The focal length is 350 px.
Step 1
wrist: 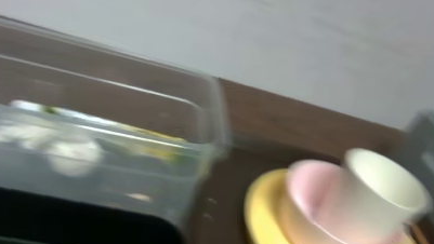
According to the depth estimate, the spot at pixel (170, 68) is 339mm from the camera.
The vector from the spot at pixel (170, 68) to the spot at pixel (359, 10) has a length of 376mm.
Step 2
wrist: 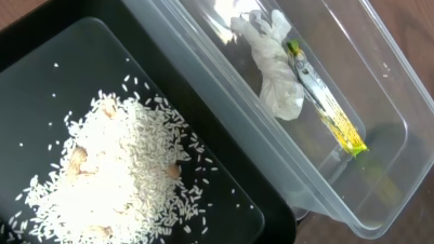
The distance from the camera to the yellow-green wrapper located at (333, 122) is 336mm.
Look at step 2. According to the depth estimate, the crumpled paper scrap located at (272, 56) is 318mm from the camera.
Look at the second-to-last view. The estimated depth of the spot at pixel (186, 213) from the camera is 318mm.
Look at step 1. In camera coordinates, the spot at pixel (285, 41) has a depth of 593mm.
